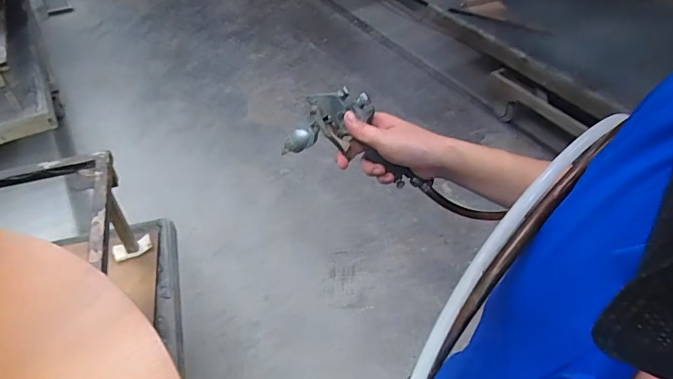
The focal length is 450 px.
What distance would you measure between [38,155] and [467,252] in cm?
177.9

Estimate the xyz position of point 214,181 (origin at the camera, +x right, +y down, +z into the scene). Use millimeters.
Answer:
(-548, -35, 2019)

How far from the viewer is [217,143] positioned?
2153 mm

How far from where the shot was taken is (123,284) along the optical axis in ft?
3.92

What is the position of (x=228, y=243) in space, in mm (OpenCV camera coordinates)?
(-458, 228, 1903)

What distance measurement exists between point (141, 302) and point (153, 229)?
232 millimetres

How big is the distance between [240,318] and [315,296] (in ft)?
0.91

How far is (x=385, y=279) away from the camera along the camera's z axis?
1.69 metres

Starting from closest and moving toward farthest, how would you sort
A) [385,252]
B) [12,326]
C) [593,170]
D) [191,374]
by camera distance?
1. [593,170]
2. [12,326]
3. [191,374]
4. [385,252]

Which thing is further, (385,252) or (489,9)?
(489,9)

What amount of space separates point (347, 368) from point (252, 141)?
1181 mm

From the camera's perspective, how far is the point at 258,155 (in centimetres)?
212.0

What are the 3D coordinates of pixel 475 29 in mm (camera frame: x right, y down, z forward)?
(652, -749, 2105)

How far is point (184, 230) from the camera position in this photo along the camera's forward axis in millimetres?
1894

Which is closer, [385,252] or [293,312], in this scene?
[293,312]

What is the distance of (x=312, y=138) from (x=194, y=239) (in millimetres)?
1448

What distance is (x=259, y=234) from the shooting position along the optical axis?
1.93 meters

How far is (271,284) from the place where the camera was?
1.78m

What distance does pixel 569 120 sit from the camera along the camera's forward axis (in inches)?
74.11

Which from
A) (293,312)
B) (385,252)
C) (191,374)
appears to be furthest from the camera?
(385,252)

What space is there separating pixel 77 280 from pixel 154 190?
3.967ft

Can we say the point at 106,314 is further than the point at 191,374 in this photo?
No

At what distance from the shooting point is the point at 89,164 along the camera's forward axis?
106.3cm
